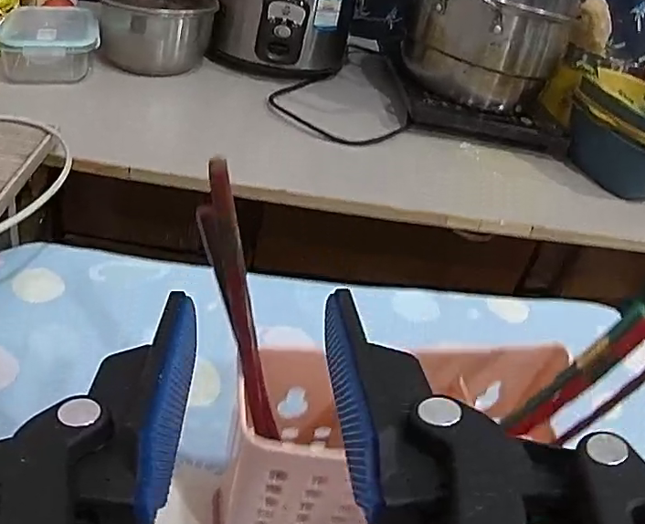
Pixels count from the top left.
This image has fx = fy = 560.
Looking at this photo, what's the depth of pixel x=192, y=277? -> 20.1 in
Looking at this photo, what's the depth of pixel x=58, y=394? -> 14.7 in
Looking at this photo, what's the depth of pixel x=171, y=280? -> 19.8 in
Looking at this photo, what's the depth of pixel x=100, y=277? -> 19.0 in
